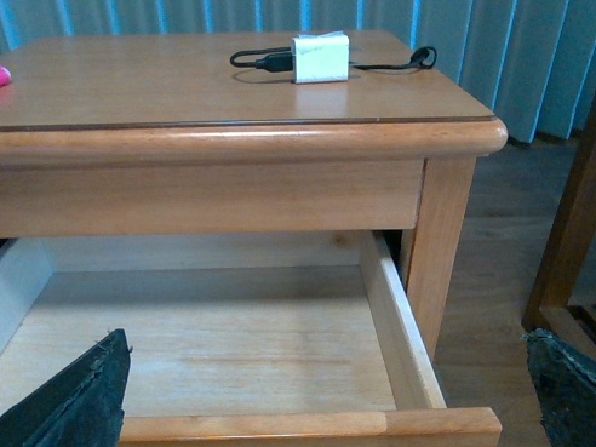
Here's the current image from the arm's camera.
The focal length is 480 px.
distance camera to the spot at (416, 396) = 30.6 cm
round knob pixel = Not in frame
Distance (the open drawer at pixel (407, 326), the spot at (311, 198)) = 11.7 cm
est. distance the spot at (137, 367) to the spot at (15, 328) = 13.1 cm
